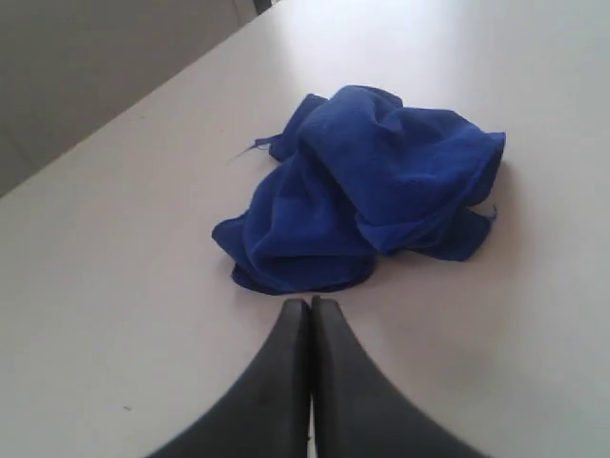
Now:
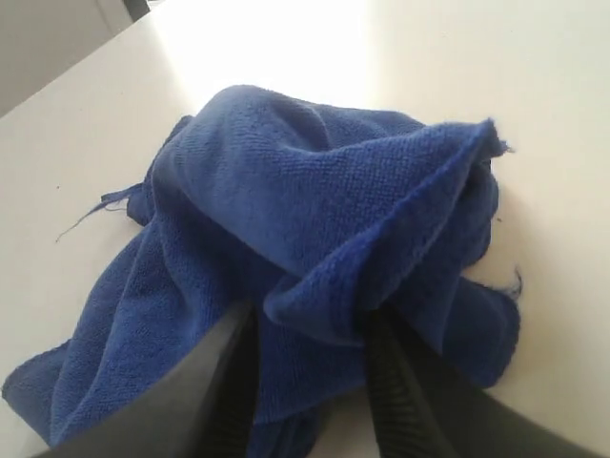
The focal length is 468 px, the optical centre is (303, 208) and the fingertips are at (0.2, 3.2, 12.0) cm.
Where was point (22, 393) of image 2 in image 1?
[223, 236]
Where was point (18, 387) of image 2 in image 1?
[221, 233]
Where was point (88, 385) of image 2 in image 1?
[262, 235]
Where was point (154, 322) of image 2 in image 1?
[297, 209]
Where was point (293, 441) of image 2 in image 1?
[361, 268]
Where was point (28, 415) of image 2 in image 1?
[228, 247]
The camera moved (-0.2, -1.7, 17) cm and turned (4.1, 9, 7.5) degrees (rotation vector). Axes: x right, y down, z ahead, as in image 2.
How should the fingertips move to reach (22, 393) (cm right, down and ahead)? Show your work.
Match in image 1: (223, 236)
Lens distortion: small
Without the rotation = (223, 236) rotated by (-4.1, -9, -7.5) degrees = (151, 287)
Parallax in x = 151 - 22 = 129 px
Pixels from centre = 151 - 303 = -152 px
Depth = (focal length * move right - pixels from centre * move ahead) / parallax = (468 * (-0.2) - (-152) * 17) / 129 = (-93.6 - (-2584)) / 129 = 2490.4 / 129 = 19.3 cm
Right of the camera: about -11.4 cm
Down from the camera: about 7.6 cm
Offset = (right, down, depth) - fingertips = (-11.4, 7.6, 19.3) - (0.2, 3.2, 12.0) = (-11.6, 4.4, 7.3) cm
If I closed now, would that point be between the fingertips? no
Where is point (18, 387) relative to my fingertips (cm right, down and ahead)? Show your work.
Match in image 1: (221, 233)
Lens distortion: small
Without the rotation = (221, 233) rotated by (-4.1, -9, -7.5) degrees = (148, 284)
Parallax in x = 148 - 18 = 130 px
Pixels from centre = 148 - 303 = -155 px
Depth = (focal length * move right - pixels from centre * move ahead) / parallax = (468 * (-0.2) - (-155) * 17) / 130 = (-93.6 - (-2635)) / 130 = 2541.4 / 130 = 19.5 cm
Right of the camera: about -11.7 cm
Down from the camera: about 7.4 cm
Offset = (right, down, depth) - fingertips = (-11.7, 7.4, 19.5) - (0.2, 3.2, 12.0) = (-11.9, 4.2, 7.5) cm
If I closed now, would that point be between the fingertips? no
